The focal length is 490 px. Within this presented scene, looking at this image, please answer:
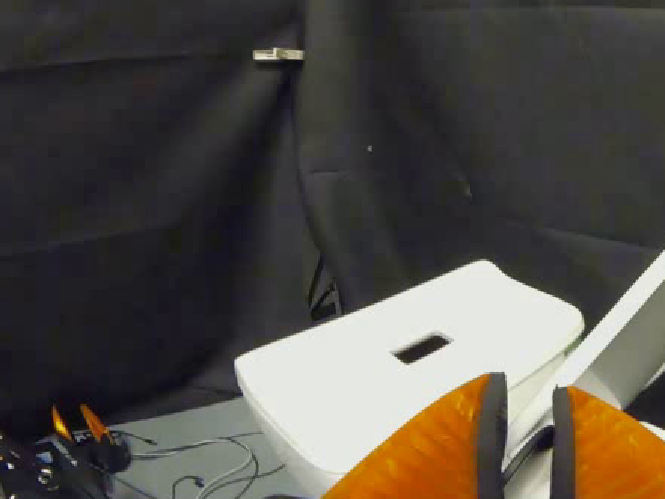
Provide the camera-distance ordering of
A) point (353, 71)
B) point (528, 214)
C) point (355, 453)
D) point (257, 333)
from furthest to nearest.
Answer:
point (257, 333) → point (353, 71) → point (528, 214) → point (355, 453)

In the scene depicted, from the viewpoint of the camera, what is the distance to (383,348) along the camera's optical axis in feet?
1.59

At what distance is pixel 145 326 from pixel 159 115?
1.944 feet

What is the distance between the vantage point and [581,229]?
2.292 ft

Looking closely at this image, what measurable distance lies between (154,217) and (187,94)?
30.6 centimetres

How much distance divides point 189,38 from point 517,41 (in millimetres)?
648

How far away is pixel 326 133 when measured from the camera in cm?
114.5

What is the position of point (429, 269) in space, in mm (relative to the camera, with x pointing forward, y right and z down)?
(1066, 208, 49)

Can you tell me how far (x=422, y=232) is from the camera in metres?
1.03

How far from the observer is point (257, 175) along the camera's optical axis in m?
1.18

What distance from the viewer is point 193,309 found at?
1.26 metres

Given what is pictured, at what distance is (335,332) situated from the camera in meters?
0.52

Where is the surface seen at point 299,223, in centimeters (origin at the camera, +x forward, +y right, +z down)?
(132.1, -9.0, -7.4)

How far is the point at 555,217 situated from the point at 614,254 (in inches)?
4.78

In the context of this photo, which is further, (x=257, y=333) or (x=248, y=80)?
(x=257, y=333)

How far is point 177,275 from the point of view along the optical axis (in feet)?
3.86

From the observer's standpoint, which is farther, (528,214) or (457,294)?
(528,214)

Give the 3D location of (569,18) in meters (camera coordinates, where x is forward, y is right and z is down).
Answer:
(0.594, 0.326, -0.395)

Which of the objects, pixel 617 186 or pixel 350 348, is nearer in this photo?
pixel 350 348

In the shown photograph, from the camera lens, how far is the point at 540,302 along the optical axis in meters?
0.53

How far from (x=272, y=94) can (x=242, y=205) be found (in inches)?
11.99

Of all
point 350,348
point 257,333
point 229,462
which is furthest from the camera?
point 257,333

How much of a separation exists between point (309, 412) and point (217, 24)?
86.8 centimetres
